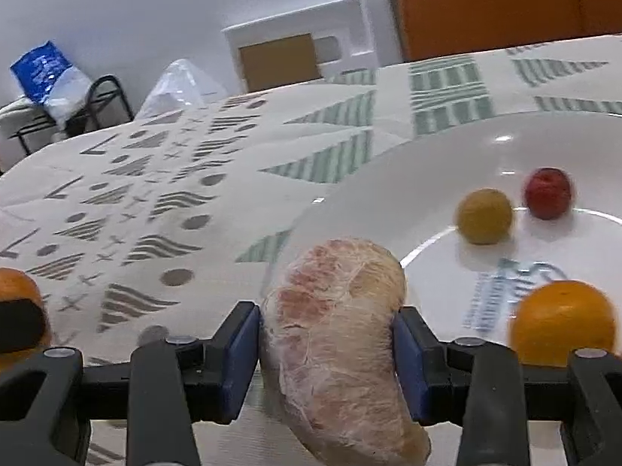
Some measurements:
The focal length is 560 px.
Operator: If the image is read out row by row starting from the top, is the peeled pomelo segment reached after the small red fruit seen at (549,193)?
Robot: yes
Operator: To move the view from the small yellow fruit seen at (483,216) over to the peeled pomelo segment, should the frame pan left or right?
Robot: left
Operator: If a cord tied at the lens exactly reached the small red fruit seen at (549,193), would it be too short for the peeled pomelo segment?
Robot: no
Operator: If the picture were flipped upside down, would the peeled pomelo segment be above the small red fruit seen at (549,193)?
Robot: yes
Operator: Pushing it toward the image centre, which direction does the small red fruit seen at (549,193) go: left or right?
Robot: left
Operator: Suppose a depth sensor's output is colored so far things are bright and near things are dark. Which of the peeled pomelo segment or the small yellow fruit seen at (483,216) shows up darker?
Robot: the peeled pomelo segment
